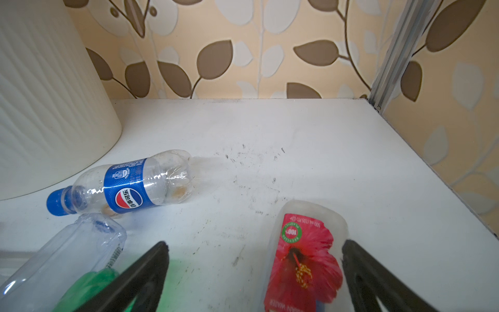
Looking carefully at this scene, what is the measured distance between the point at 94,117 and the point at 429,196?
1.660ft

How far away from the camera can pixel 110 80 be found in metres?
0.48

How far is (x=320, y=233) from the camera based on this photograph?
13.4 centimetres

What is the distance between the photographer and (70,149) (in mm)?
257

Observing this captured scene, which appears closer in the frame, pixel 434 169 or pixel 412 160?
pixel 412 160

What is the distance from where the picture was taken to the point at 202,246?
19.2 cm

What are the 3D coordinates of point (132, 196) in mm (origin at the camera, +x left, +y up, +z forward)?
(137, -47, 193)

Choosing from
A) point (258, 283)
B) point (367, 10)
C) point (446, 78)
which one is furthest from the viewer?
point (367, 10)

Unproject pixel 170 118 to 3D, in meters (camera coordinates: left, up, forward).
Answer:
(0.193, 0.071, 0.397)

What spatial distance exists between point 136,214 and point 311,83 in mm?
456

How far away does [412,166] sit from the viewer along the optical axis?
275 millimetres

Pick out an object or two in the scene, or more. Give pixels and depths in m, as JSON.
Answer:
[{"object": "flower-label bottle", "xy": [305, 259], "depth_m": 0.122}]

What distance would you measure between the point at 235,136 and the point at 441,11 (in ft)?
1.45

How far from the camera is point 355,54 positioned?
0.42 meters

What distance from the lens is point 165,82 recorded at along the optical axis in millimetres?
479

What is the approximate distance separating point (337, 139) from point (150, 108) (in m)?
0.43

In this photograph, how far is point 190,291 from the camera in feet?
0.54
